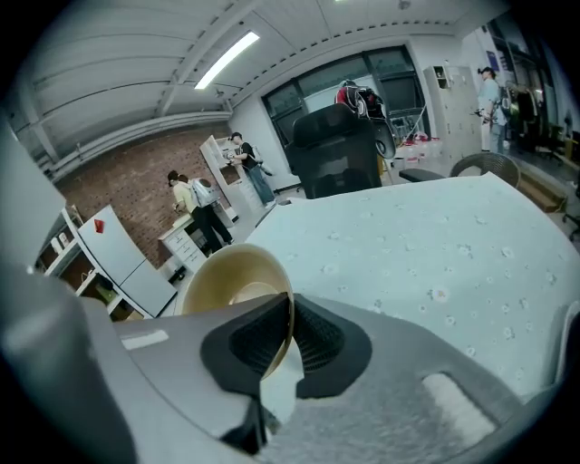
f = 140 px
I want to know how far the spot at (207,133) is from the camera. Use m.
2.606m.
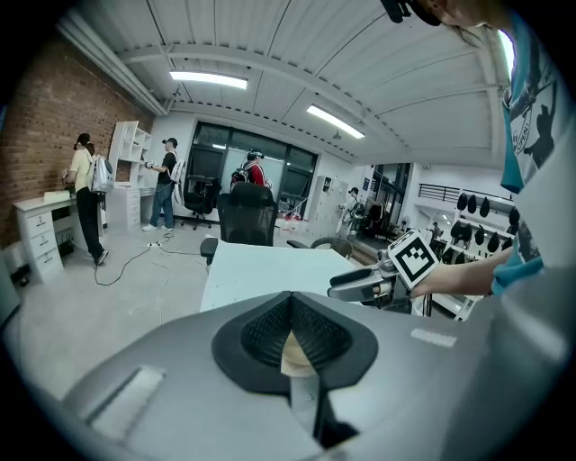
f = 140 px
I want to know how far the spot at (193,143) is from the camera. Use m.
2.657m.
